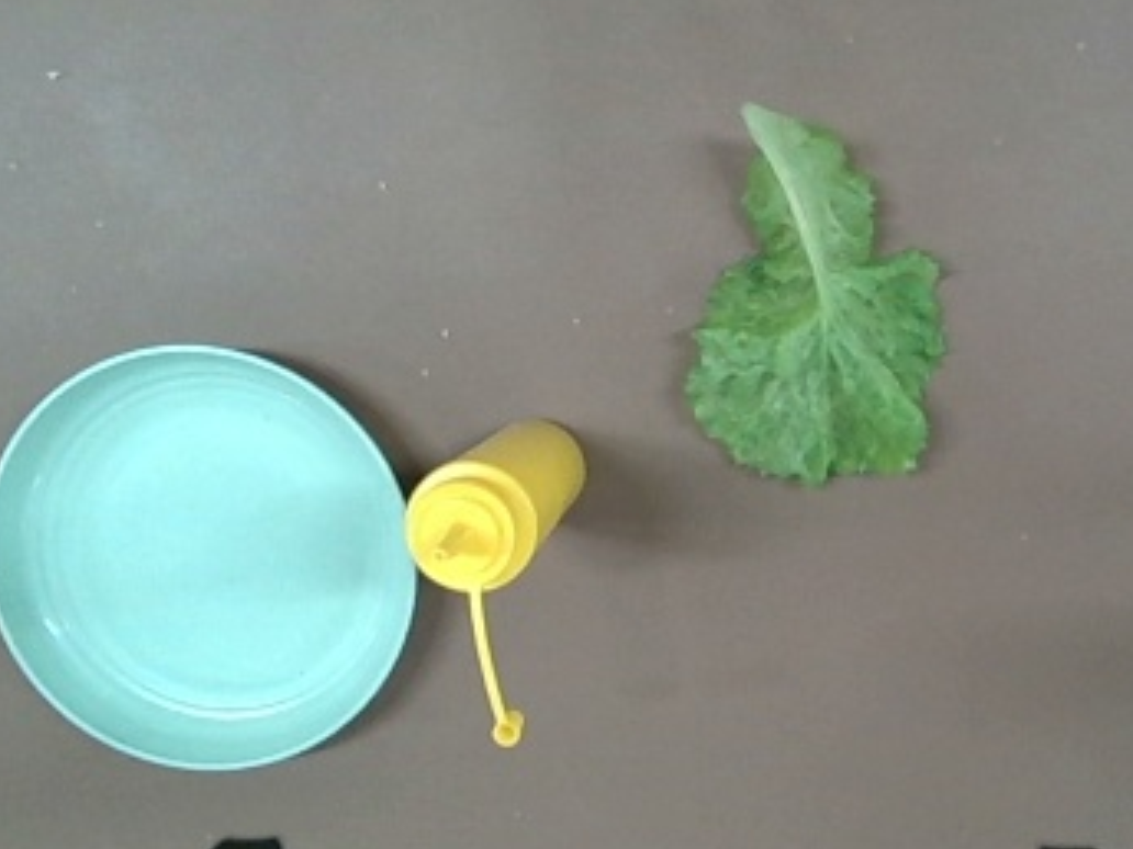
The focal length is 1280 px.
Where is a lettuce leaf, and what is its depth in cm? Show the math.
Location: (818, 340)
Endpoints: (791, 479), (860, 171)
Span in pixels = √((860 − 791)² + (479 − 171)²) = 316 px
Physical span ≈ 14.2 cm
Depth = focal length × physical span ÷ span in pixels = 1280 × 14.2 ÷ 316 = 57.5 cm
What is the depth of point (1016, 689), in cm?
60.6
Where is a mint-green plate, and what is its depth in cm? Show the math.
Location: (202, 574)
Endpoints: (200, 347), (200, 768)
Span in pixels = 768 − 347 = 421 px
Physical span ≈ 19.7 cm
Depth = focal length × physical span ÷ span in pixels = 1280 × 19.7 ÷ 421 = 59.9 cm
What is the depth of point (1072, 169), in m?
0.574
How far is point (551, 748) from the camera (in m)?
0.613
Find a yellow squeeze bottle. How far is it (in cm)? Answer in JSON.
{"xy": [489, 508], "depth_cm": 44.0}
